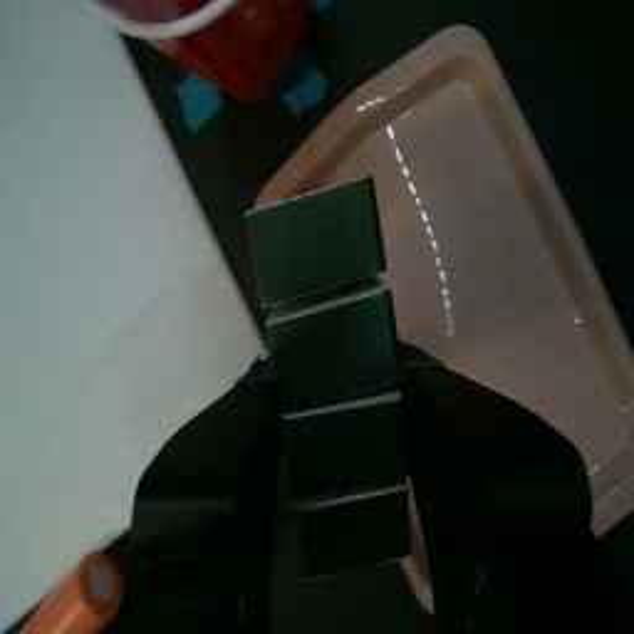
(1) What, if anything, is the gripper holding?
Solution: It is holding a row of four dark green blocks.
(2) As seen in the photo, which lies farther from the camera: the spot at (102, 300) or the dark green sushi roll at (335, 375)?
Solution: the spot at (102, 300)
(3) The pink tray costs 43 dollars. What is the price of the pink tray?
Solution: 43 dollars
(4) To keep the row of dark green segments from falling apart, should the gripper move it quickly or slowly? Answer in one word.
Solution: Slowly
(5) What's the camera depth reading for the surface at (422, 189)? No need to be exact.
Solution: 22 cm
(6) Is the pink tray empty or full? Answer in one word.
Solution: Empty
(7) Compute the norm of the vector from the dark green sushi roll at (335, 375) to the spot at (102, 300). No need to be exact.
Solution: 21 cm
